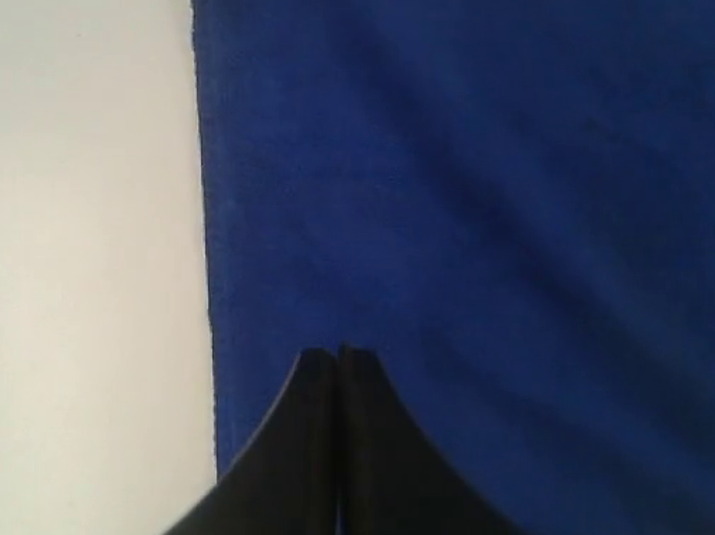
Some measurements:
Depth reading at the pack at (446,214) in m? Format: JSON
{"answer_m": null}
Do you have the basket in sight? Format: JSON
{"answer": false}
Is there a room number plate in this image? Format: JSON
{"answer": false}
How far is the towel at (513,162) from where the picture was taken in m? Format: JSON
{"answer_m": 0.255}
What's the depth to pixel (55,221) in m? Format: JSON
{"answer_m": 0.248}
I'd like the distance from the camera to pixel (82,409). Use m. Format: JSON
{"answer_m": 0.248}
